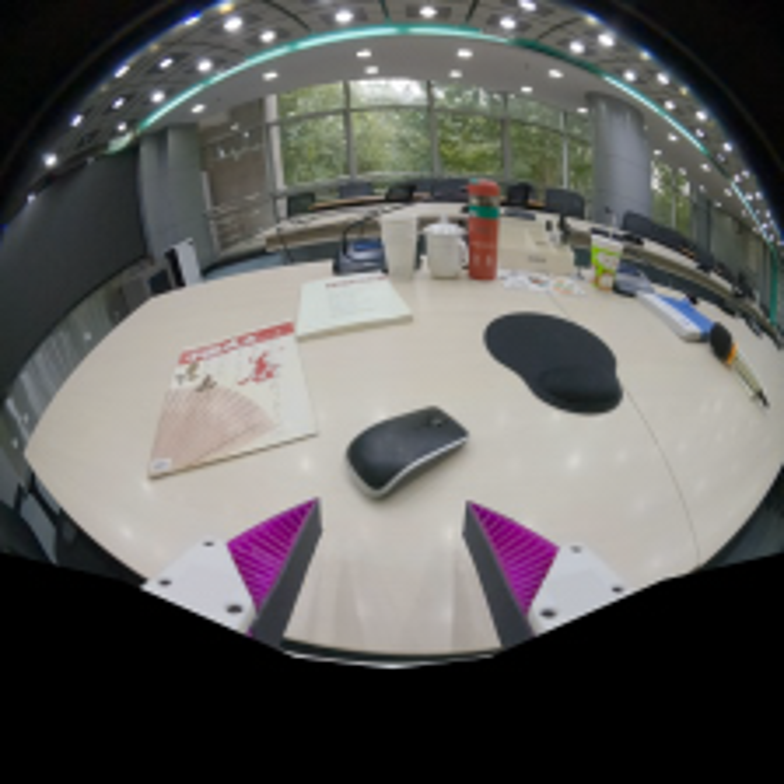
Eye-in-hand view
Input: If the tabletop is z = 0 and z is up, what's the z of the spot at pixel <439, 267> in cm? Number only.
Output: 3
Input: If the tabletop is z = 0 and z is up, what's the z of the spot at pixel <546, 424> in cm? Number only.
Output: 0
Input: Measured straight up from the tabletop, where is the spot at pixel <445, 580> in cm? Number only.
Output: 0
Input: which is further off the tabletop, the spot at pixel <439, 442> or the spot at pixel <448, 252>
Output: spot at pixel <448, 252>
